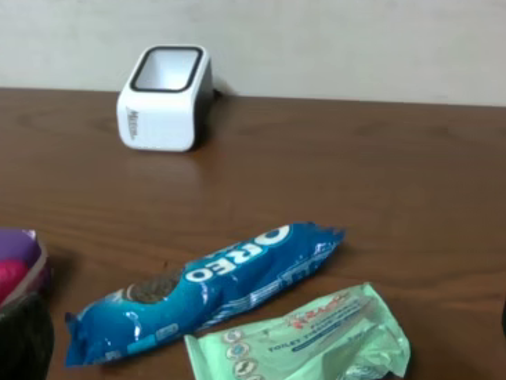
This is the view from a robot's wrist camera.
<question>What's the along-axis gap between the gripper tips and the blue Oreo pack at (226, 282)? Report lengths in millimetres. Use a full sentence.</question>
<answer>Along the gripper's pointing direction, the blue Oreo pack at (226, 282) lies ahead of the fingertips by 160 mm.</answer>
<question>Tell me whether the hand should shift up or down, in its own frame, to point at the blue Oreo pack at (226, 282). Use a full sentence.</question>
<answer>To aim directly at the blue Oreo pack at (226, 282), the end effector must shift, in its own frame, down.</answer>
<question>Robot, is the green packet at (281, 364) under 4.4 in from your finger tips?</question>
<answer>no</answer>
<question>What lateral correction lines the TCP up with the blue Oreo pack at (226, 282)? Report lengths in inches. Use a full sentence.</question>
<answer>The TCP must translate sideways to align with the blue Oreo pack at (226, 282), by 1.1 in left.</answer>
